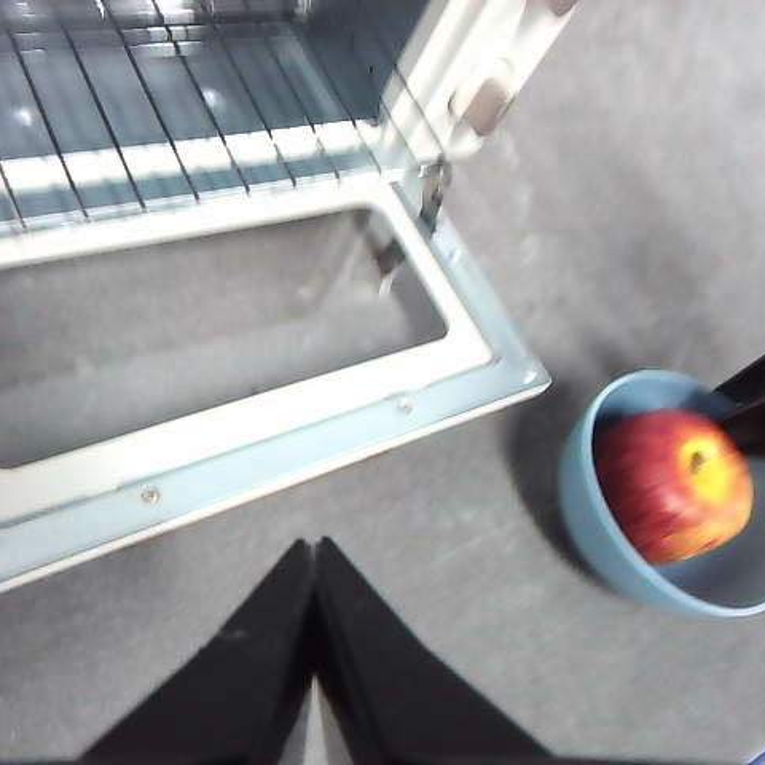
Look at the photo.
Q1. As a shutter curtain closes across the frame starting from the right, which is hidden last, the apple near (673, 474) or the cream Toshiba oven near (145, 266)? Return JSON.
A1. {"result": "the cream Toshiba oven"}

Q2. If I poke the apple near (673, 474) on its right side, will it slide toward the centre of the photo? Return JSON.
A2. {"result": "yes"}

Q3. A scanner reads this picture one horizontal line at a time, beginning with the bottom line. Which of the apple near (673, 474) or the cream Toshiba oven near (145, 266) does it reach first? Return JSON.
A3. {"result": "the apple"}

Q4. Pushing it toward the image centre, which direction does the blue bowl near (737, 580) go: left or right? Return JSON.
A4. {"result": "left"}

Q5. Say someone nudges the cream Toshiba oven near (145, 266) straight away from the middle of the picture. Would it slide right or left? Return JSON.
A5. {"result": "left"}

